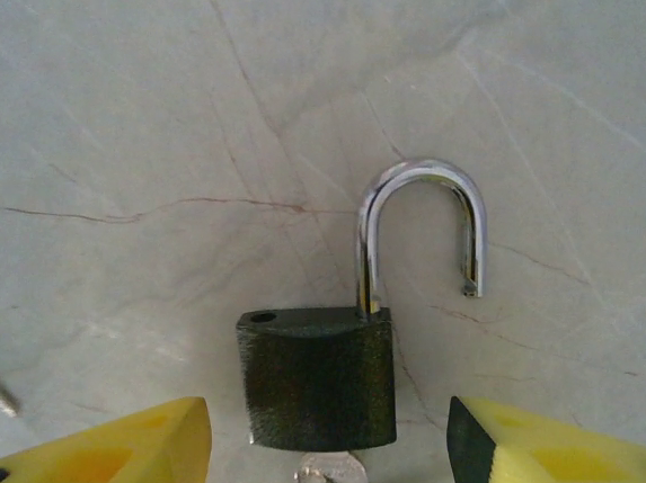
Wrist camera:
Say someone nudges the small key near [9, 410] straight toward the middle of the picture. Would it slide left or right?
right

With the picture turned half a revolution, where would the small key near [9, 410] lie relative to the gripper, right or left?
right

